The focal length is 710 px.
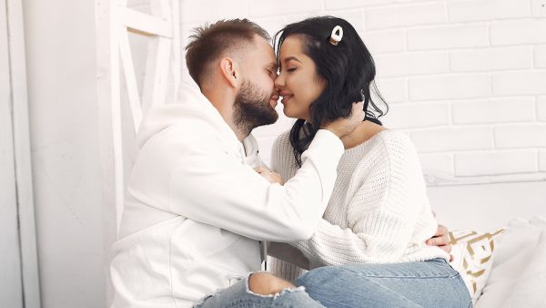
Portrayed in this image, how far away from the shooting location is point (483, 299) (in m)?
2.09

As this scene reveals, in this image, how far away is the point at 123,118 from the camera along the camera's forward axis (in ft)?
8.68

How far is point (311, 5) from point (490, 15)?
2.31ft

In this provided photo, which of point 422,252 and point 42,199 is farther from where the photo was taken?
point 42,199

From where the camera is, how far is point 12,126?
2432 millimetres

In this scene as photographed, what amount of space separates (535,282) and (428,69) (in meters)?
1.15

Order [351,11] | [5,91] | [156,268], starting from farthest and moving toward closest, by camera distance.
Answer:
[351,11], [5,91], [156,268]

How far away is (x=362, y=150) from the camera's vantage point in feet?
6.51

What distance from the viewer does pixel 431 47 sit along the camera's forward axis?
283cm

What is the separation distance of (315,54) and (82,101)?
87cm

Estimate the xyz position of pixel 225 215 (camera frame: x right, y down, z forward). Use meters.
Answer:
(-0.11, 0.14, 1.64)

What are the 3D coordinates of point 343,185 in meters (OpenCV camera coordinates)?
(0.20, 0.09, 2.00)

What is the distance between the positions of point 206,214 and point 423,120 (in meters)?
1.44

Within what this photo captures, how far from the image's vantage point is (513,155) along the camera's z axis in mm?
2795

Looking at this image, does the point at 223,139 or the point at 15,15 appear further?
the point at 15,15

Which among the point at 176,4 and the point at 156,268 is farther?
the point at 176,4

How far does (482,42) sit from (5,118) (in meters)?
1.80

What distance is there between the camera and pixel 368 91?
2.06m

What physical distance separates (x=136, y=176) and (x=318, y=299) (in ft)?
1.77

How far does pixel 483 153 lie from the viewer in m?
2.82

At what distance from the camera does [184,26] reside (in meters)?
3.03

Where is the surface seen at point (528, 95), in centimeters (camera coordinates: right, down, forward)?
(100, -23, 277)

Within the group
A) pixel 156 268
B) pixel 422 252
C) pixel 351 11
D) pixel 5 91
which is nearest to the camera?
pixel 156 268
